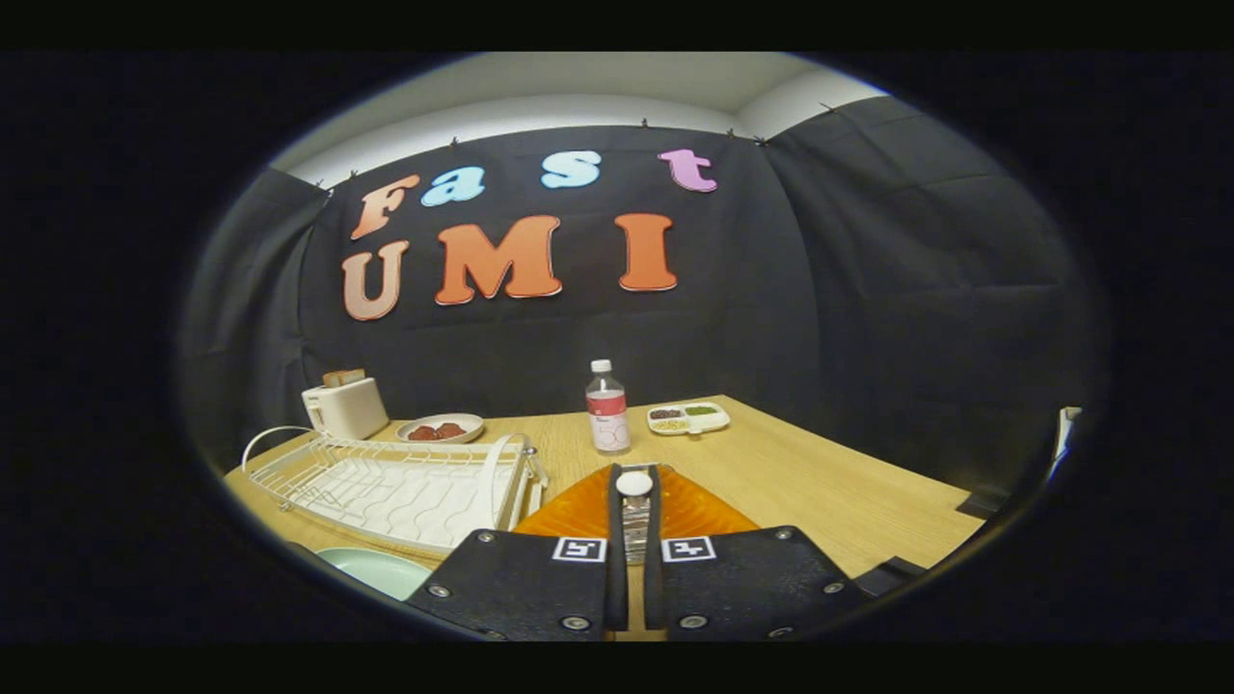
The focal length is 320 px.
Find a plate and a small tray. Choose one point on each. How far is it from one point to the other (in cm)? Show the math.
Plate: pixel (421, 422), depth: about 64.6 cm
Small tray: pixel (705, 422), depth: about 56.8 cm
Gap across the image: about 64.8 cm
Depth gap = 64.6 - 56.8 = 7.8 cm
Distance = sqrt(gap across the image^2 + depth gap^2) = sqrt(64.8^2 + 7.8^2) = 65.3 cm
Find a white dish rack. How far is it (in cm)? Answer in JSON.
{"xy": [409, 493], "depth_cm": 32.8}
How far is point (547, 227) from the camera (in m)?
0.752
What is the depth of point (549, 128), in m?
0.717
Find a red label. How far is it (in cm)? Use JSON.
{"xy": [602, 406], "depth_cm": 46.3}
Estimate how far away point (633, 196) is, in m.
0.772
